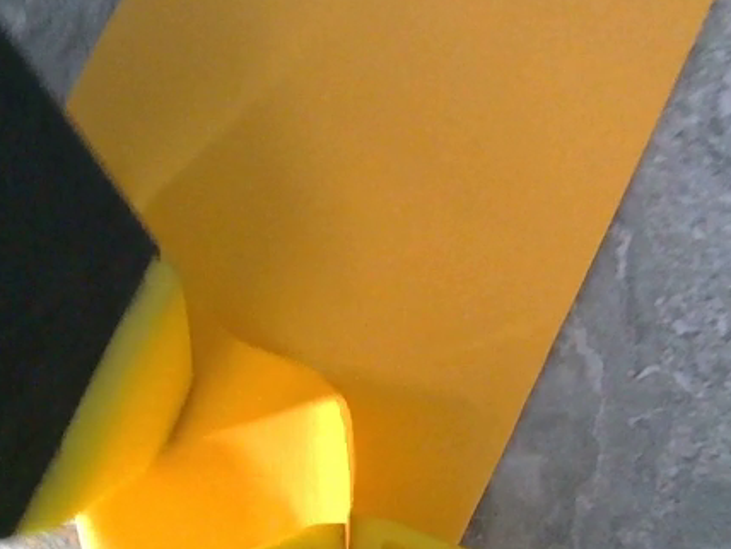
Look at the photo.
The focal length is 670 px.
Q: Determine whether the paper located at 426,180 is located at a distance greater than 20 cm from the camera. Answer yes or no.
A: No.
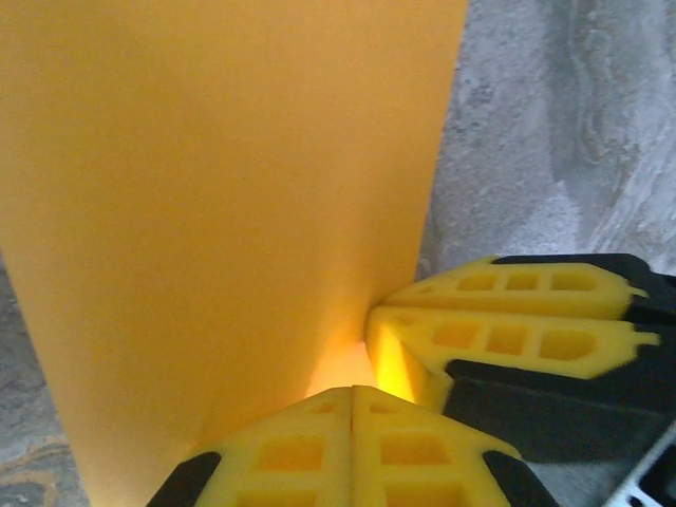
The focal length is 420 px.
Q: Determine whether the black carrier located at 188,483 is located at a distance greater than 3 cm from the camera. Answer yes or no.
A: Yes.
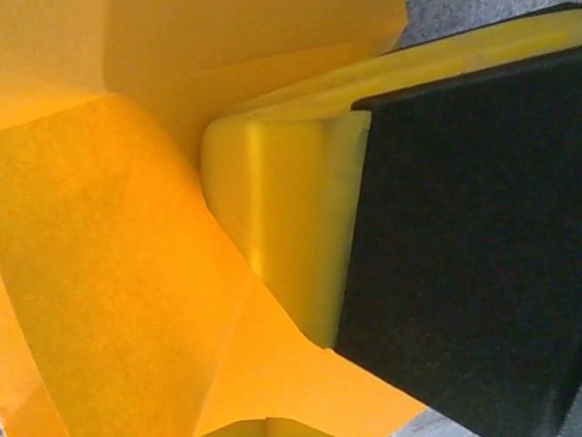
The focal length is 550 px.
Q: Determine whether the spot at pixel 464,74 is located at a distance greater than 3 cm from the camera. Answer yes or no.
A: Yes.
